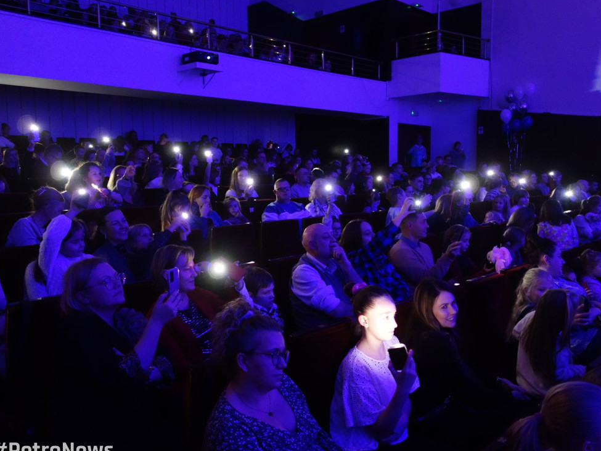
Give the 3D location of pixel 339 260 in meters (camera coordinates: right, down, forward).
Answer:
(0.21, 0.19, 2.82)

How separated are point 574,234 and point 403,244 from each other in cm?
214

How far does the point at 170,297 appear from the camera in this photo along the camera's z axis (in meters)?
1.70

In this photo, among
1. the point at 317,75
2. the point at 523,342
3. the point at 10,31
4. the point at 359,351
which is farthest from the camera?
the point at 317,75

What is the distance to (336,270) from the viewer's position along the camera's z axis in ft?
9.29

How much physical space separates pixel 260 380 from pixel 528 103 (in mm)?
10414

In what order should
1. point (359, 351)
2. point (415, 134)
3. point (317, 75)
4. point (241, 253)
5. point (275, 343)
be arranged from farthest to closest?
point (415, 134), point (317, 75), point (241, 253), point (359, 351), point (275, 343)

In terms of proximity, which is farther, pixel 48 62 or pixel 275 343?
pixel 48 62

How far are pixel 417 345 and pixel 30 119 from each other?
891 centimetres

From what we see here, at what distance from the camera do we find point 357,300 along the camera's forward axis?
1.95 metres

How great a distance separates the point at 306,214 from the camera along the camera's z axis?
4.72 m

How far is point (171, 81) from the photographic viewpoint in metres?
7.65

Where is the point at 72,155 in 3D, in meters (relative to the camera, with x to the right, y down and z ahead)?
(-3.06, -0.93, 6.90)

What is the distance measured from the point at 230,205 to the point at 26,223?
163 cm

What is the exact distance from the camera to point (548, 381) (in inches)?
84.5

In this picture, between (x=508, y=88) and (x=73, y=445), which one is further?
(x=508, y=88)

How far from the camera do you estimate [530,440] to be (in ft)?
4.25

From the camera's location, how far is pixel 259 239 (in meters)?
4.03

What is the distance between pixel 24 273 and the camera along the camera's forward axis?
8.85ft

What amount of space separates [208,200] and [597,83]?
836 cm

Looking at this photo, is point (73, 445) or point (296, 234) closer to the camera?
point (73, 445)

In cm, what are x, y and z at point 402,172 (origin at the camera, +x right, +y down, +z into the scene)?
(174, -90, 876)

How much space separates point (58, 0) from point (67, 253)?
7.13 meters
